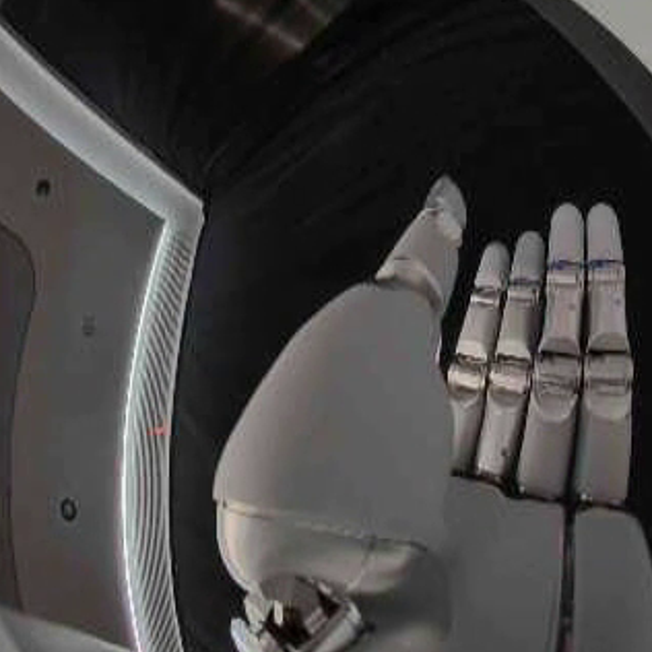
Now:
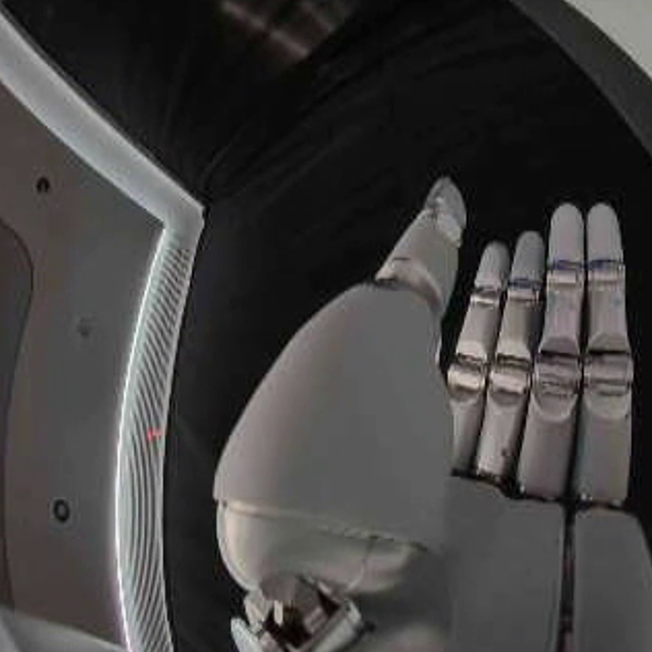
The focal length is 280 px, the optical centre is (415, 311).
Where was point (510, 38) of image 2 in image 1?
[505, 25]
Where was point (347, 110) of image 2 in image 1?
[345, 101]
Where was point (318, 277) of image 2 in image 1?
[320, 266]
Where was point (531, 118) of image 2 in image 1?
[527, 103]
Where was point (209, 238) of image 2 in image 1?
[210, 233]
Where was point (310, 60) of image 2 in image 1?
[306, 54]
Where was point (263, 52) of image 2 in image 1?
[259, 47]
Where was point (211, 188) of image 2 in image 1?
[211, 184]
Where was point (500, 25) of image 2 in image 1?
[495, 13]
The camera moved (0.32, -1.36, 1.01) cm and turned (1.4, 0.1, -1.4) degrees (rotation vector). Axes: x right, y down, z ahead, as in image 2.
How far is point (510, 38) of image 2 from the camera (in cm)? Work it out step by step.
Match in image 1: (505, 25)
Lens distortion: too large to triangulate
Estimated depth ≈ 76.0 cm
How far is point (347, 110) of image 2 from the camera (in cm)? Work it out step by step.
Match in image 1: (345, 101)
Lens distortion: too large to triangulate
Estimated depth ≈ 95.5 cm
